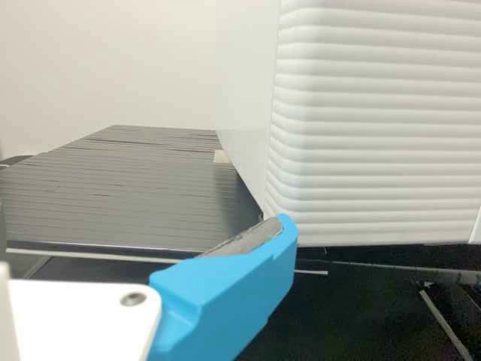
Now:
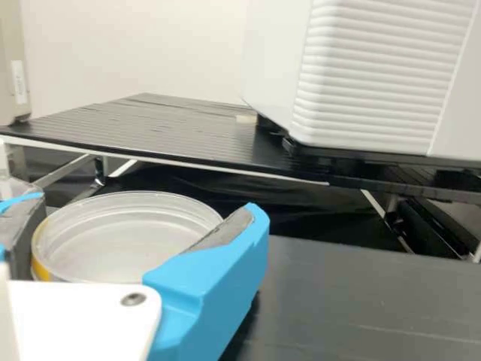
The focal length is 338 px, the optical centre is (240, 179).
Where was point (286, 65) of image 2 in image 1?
[254, 116]
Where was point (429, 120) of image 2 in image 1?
[469, 197]
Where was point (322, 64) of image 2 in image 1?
[299, 132]
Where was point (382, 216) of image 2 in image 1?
hidden
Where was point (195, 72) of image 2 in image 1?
[169, 97]
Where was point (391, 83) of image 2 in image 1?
[410, 151]
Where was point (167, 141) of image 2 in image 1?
[111, 216]
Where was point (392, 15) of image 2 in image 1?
[406, 50]
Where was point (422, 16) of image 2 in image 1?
[453, 47]
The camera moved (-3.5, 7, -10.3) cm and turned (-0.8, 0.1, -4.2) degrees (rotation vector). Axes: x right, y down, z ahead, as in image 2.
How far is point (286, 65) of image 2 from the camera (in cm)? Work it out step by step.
In image 1: (254, 116)
Lens distortion: small
With the camera's turn undone = (254, 116) rotated by (0.8, -0.1, 4.2) degrees = (258, 112)
Shift in y = 112 - 65 = 47 px
Pixels from centre = 112 - 179 = -67 px
Depth = (focal length * move down - pixels from centre * move ahead) / shift = (338 * 7 - (-67) * (-10.3)) / 47 = (2366 - 690.1) / 47 = 1675.9 / 47 = 35.7 cm
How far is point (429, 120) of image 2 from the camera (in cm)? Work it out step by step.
In image 1: (469, 197)
Lens distortion: small
With the camera's turn undone = (469, 197) rotated by (0.8, -0.1, 4.2) degrees = (466, 209)
Shift in y = 209 - 120 = 89 px
Pixels from centre = 209 - 179 = 30 px
Depth = (focal length * move down - pixels from centre * move ahead) / shift = (338 * 7 - 30 * (-10.3)) / 89 = (2366 - (-309)) / 89 = 2675 / 89 = 30.1 cm
